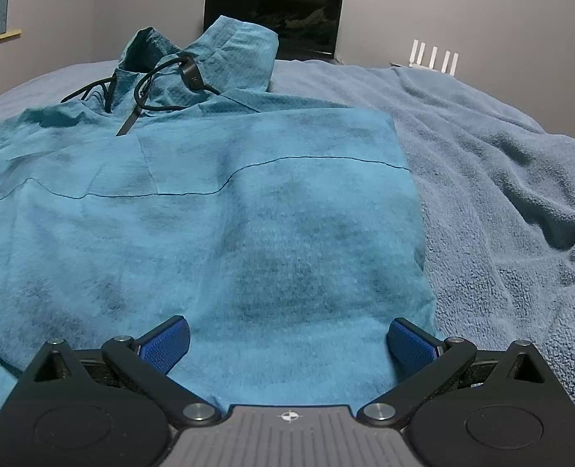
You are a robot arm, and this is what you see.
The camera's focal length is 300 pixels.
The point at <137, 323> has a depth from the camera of 0.116 m.
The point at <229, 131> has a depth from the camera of 0.265 m.
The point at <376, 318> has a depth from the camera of 0.130 m.
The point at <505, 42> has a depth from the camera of 1.226 m.
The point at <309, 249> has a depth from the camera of 0.150 m.
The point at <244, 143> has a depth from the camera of 0.245 m.
